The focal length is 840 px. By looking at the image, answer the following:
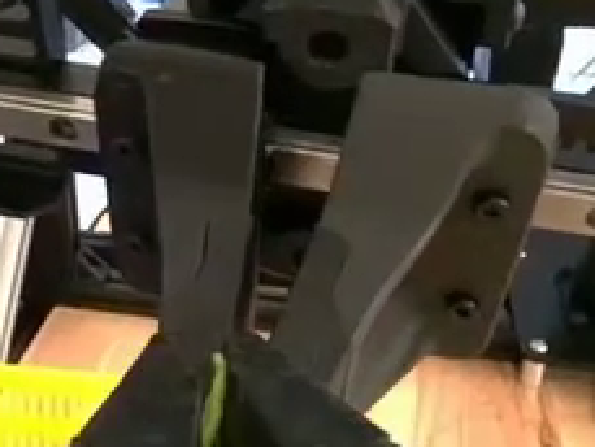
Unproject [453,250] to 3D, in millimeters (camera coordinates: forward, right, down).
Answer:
(150, 25, 5)

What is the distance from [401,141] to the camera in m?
0.135

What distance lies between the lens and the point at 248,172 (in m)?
0.136

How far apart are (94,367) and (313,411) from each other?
0.452 m

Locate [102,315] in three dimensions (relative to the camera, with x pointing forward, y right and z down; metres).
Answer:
(0.562, -0.134, 0.063)

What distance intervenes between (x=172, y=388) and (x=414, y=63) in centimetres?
9.1

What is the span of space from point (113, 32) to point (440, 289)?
1.246ft

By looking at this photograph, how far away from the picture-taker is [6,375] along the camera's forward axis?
0.417 metres

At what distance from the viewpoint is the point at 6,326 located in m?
0.488

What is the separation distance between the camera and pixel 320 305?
126 mm

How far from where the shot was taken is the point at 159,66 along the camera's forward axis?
0.139m

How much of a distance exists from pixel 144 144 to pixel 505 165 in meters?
0.058

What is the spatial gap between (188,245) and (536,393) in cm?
43.5

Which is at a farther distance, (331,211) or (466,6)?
(466,6)

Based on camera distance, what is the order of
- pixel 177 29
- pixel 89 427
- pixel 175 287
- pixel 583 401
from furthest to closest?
pixel 583 401
pixel 177 29
pixel 175 287
pixel 89 427

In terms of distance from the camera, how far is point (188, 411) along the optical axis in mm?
81

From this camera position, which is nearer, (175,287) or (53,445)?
(175,287)

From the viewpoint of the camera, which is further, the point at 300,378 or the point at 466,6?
the point at 466,6

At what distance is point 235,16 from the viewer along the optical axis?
0.156 m

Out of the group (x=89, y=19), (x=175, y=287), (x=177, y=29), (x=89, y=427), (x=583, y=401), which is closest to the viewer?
(x=89, y=427)

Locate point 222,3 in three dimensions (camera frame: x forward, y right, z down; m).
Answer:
(0.156, -0.014, -0.041)

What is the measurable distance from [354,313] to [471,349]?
4.7 centimetres

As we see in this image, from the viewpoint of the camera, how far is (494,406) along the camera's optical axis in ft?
1.688
